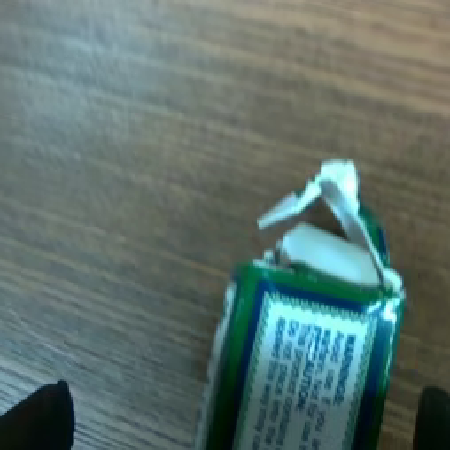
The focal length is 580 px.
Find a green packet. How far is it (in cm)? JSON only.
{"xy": [305, 344], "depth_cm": 8.8}
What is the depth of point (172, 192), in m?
0.130
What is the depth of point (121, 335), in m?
0.127
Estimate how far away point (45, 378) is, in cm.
12.8
